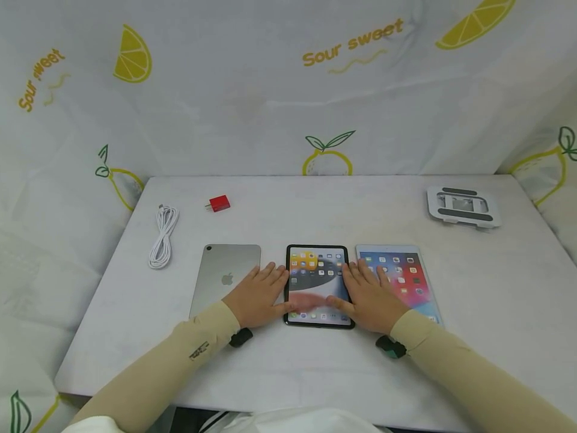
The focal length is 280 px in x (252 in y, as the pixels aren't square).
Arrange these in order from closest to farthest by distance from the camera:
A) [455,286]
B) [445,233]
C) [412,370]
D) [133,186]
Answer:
1. [412,370]
2. [455,286]
3. [445,233]
4. [133,186]

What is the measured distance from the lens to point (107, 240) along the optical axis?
2.112ft

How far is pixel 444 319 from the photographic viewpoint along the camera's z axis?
1.824ft

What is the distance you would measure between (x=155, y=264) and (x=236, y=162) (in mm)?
347

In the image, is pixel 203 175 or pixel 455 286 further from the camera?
pixel 203 175

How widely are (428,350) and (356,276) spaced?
0.178 m

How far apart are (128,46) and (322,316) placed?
0.656 metres

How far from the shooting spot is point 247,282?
0.532m

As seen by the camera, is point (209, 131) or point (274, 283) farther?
point (209, 131)

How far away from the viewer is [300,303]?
0.560 m

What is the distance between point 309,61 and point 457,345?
1.817 feet

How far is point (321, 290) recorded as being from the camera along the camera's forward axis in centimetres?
57.9

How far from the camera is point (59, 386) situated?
1.523 feet

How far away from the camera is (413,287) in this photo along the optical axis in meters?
0.587

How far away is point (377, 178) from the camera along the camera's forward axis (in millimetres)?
781

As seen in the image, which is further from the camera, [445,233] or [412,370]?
[445,233]

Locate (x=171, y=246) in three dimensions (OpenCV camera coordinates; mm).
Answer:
(-278, 81, 644)

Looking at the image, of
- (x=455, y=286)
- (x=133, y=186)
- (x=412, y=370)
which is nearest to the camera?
(x=412, y=370)

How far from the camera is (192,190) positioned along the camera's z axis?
75.2cm

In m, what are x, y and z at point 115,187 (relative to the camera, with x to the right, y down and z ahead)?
(-0.446, -0.084, 0.683)

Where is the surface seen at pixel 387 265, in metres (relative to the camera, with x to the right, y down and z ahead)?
(0.205, 0.114, 0.616)

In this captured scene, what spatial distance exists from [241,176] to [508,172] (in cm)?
68.4

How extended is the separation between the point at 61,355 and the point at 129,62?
0.627 meters
